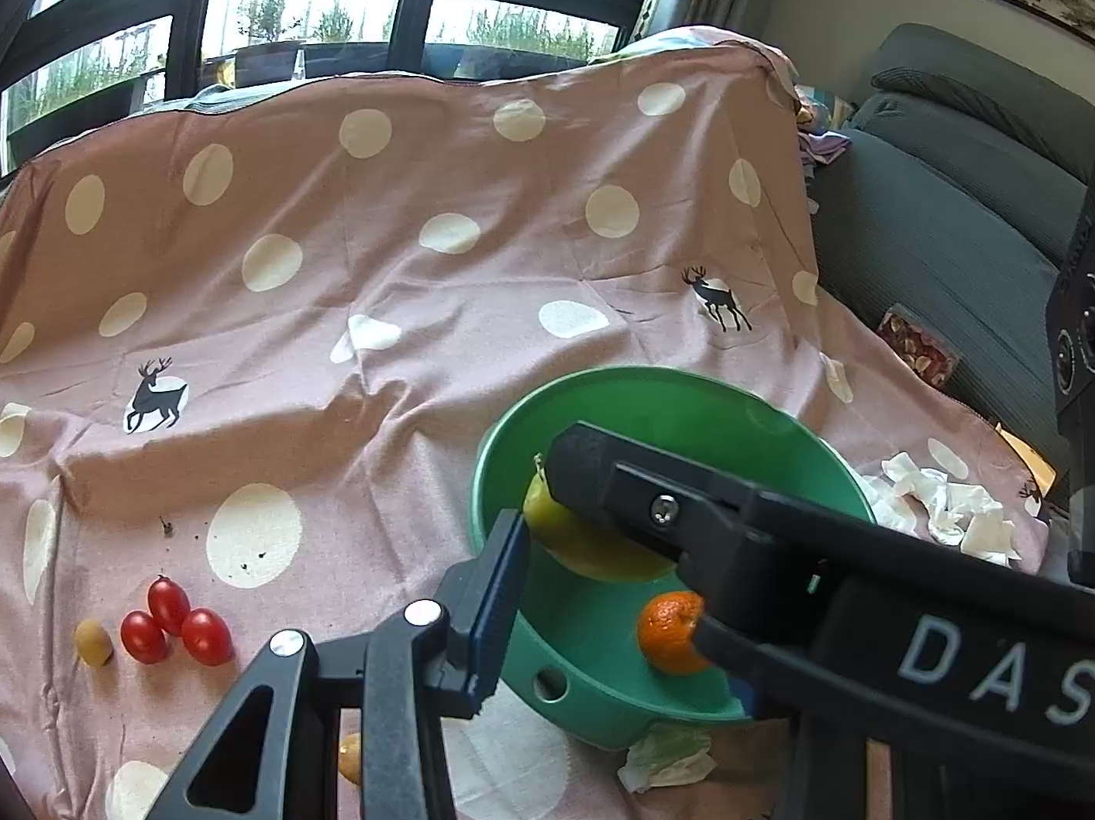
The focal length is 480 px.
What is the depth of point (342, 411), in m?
0.260
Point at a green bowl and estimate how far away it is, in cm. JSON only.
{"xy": [619, 696], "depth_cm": 13.3}
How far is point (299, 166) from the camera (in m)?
0.388
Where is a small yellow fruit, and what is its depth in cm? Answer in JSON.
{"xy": [598, 553], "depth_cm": 10.8}
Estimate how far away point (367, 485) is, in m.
0.235
